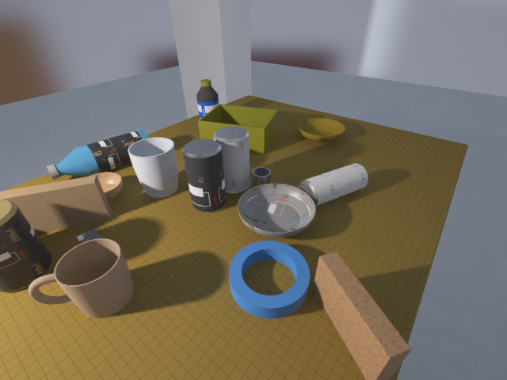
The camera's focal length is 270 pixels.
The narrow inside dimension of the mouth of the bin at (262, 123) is 0.127 m.
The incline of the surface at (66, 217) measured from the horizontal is 90°.
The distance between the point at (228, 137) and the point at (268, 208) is 0.149 m.
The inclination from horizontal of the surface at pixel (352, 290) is 0°.
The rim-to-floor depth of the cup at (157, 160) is 0.097 m.
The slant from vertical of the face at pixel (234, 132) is 90°.
